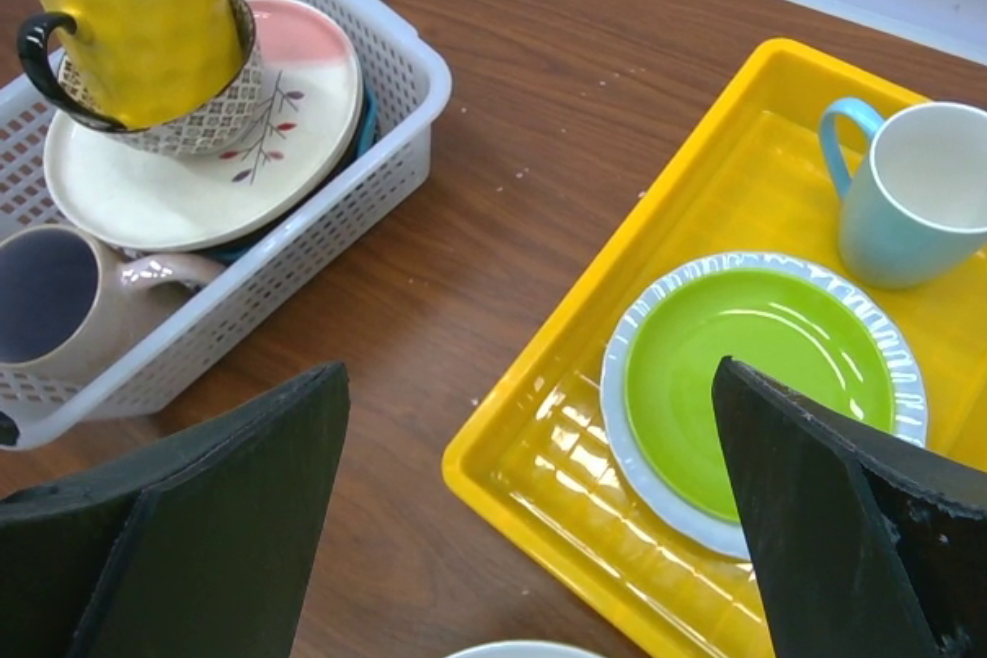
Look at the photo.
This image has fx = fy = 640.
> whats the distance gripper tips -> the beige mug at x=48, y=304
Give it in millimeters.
360 millimeters
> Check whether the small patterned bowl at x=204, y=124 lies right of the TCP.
no
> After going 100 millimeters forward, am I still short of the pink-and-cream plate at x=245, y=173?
yes
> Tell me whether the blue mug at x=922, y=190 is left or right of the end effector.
right
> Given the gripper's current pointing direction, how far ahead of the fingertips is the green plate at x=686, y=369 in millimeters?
136 millimeters
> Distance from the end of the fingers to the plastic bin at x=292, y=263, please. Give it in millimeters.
325 millimeters
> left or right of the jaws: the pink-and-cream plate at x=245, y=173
left
